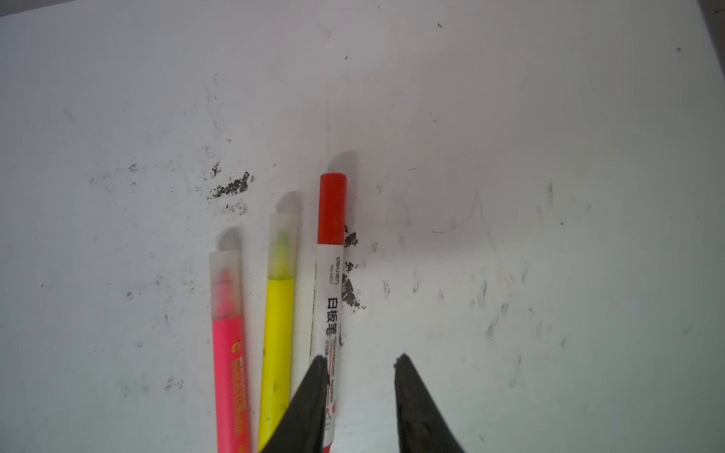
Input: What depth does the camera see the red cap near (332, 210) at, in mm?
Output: 148 mm
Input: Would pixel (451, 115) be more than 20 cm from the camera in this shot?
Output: no
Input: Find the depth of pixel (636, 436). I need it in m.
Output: 0.149 m
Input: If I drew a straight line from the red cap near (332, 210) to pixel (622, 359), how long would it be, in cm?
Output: 19.3 cm
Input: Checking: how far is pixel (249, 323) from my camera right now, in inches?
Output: 6.0 in
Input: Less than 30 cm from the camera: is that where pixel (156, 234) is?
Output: yes
